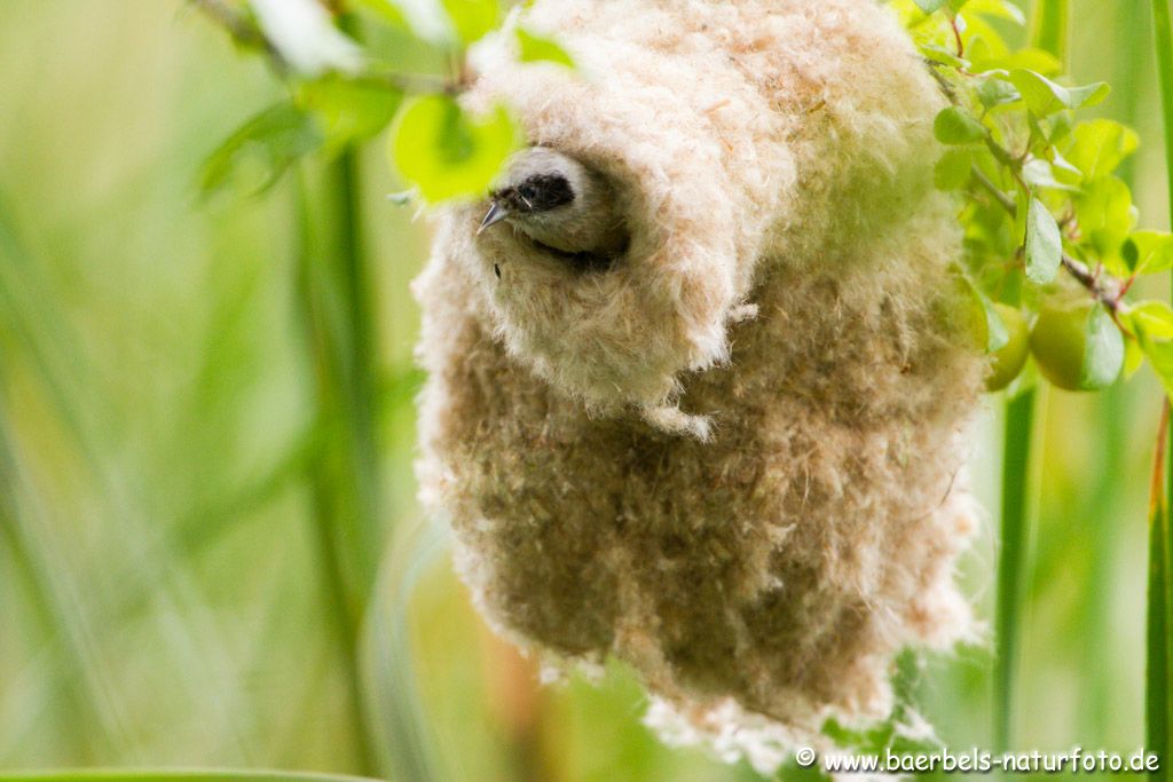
(1) Is it the thin branch @ [1065, 259] or the green stem @ [1012, 557] that's closer to the camera?
Solution: Comparing the thin branch @ [1065, 259] with the green stem @ [1012, 557], the nearer to the camera is the thin branch.
(2) Judging from the image, how far is the thin branch @ [1065, 259] from the green stem @ [1012, 557]? A rough figure will do.
Solution: The green stem @ [1012, 557] lies at a distance from the thin branch @ [1065, 259] of about 89 mm.
(3) To grasp the small green fruit @ [1077, 345], what opening width is needed? A rough figure will do.
Solution: The physical width of the small green fruit @ [1077, 345] comes out to 17 mm.
(4) How far away does the small green fruit @ [1077, 345] sit from the point where this was shot? A rough figure will do.
Solution: Judging by eye, the small green fruit @ [1077, 345] is 317 mm from the camera.
